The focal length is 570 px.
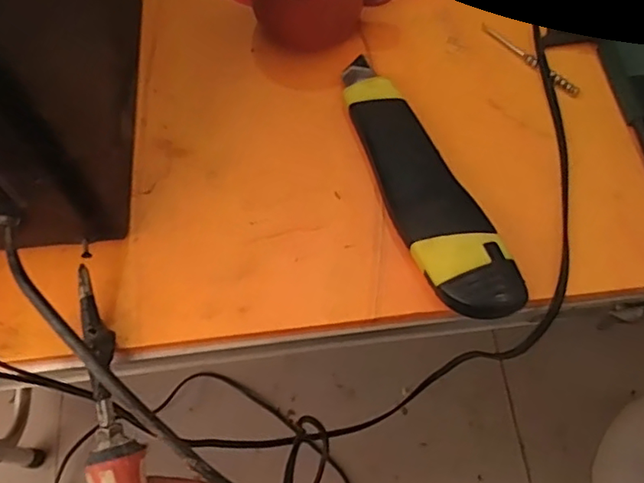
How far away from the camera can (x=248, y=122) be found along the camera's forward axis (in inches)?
12.47

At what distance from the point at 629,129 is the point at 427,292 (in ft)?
0.477

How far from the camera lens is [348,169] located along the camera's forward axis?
29.7 centimetres

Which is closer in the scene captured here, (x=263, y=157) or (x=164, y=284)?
(x=164, y=284)

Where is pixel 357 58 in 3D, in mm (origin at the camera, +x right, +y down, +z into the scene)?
(20, -105, 325)

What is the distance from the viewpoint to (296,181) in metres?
0.298

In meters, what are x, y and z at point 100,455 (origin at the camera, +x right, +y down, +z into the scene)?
(-0.092, 0.089, 0.237)

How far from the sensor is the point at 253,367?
0.794 metres

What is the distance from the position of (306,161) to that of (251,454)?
537 millimetres

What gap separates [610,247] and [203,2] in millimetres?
273

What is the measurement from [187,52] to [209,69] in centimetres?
1.9

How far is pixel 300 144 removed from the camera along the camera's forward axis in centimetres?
30.7

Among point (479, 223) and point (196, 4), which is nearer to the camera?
point (479, 223)

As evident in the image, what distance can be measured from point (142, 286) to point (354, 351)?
0.557 meters

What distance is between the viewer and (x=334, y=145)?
11.99 inches

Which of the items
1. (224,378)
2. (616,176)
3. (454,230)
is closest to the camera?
(454,230)

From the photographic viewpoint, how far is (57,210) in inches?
9.78

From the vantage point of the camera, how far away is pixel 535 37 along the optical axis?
33.0 cm

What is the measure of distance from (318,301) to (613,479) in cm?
58.0

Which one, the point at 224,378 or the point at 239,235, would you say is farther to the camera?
the point at 224,378

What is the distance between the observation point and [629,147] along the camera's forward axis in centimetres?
29.8

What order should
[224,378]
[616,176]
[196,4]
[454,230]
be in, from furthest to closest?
[224,378]
[196,4]
[616,176]
[454,230]

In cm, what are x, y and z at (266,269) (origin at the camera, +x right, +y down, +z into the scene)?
(-2.7, 1.4, 27.6)
